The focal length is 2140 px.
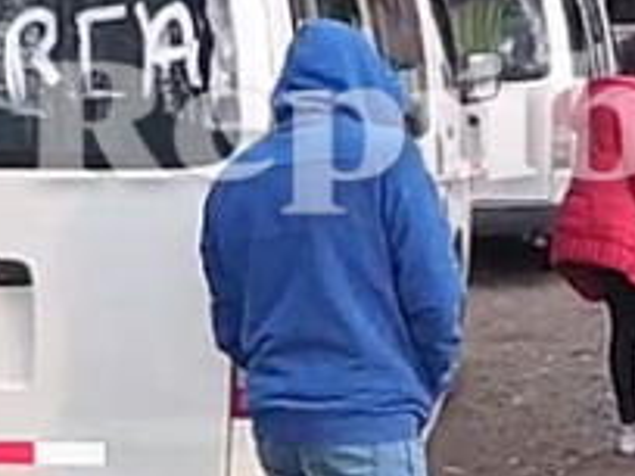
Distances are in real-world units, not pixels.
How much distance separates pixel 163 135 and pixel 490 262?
9.21 m

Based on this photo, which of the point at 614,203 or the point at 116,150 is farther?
the point at 614,203

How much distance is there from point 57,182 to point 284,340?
0.78 meters

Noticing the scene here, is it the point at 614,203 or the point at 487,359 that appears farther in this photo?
the point at 487,359

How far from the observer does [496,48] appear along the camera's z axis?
13.3 m

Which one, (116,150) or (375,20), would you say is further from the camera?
(375,20)

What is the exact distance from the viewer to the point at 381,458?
4.45m

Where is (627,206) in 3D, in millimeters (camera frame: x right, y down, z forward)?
(1137, -114, 7818)

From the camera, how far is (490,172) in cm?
1295

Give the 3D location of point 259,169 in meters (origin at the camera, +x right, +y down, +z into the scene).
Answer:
(-0.12, -0.14, 4.46)

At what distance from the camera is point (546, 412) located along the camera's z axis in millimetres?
9120

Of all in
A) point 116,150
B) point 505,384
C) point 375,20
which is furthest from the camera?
point 505,384

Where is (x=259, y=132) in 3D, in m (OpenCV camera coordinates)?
(-0.13, -0.24, 4.94)

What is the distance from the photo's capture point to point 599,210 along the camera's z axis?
25.8ft

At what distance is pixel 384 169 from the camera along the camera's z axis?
4442 millimetres

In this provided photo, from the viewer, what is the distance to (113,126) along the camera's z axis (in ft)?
16.2

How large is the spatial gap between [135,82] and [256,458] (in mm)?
910

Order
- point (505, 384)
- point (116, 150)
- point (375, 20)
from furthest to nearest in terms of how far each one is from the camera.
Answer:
point (505, 384) → point (375, 20) → point (116, 150)

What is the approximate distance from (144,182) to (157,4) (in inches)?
16.6

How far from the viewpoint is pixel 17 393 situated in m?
4.92

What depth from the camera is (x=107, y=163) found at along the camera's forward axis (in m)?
4.92

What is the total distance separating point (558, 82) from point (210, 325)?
28.7 ft

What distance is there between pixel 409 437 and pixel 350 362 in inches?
8.5
